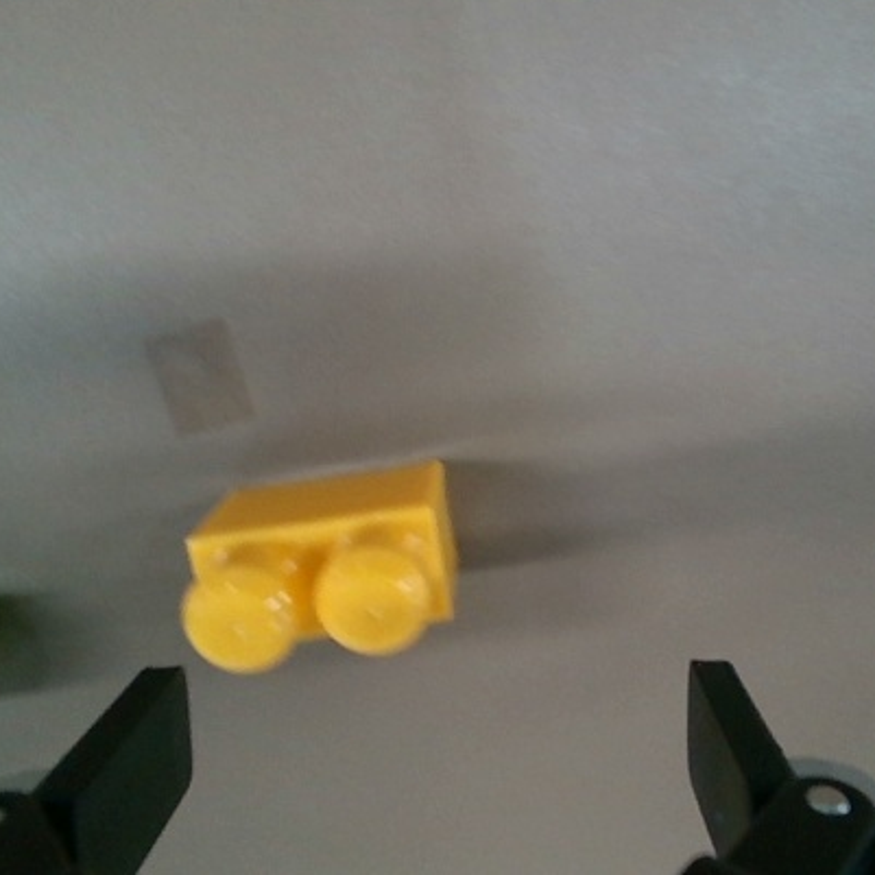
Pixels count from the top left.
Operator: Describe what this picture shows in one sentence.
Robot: A yellow toy brick with two round studs lies on a plain grey surface, with two dark gripper fingers at the bottom corners.
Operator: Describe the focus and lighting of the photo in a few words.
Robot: Slightly blurry, with dim, soft lighting
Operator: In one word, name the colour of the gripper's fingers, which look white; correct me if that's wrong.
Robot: Black
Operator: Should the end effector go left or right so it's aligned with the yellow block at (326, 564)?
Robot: Relative to the gripper, the yellow block at (326, 564) is on the left.
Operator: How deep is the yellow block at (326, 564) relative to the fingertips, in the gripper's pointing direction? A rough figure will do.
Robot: Along where the gripper points, the separation between its tips and the yellow block at (326, 564) is 43 millimeters.
